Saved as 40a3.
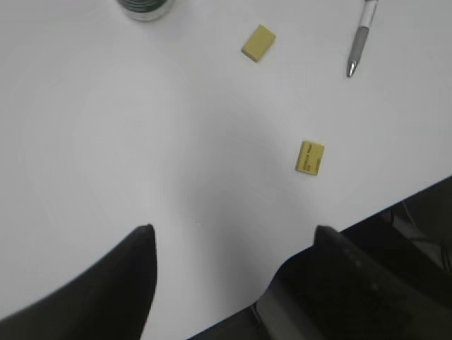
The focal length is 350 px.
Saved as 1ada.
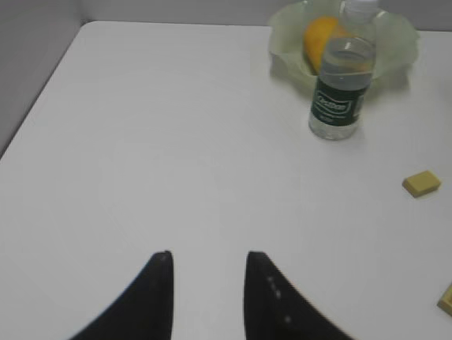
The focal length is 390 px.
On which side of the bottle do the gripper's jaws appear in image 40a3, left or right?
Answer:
right
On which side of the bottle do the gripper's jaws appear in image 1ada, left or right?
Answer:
left
